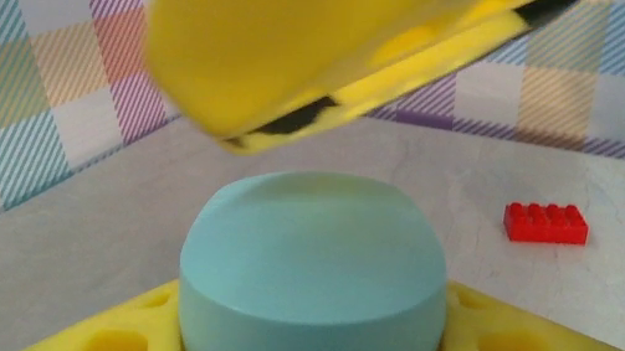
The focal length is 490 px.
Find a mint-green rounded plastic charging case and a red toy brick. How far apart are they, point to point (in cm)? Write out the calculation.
Mint-green rounded plastic charging case: pixel (312, 299), depth ≈ 6.0 cm
Red toy brick: pixel (556, 225), depth ≈ 42.5 cm
Offset in the image plane ≈ 22.5 cm
Depth offset = 42.5 - 6.0 = 36.5 cm
Total distance = √(offset in the image plane² + depth offset²) = √(22.5² + 36.5²) = 42.9 cm
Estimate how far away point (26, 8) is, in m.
0.536
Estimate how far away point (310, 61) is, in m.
0.047
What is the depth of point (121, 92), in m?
0.669
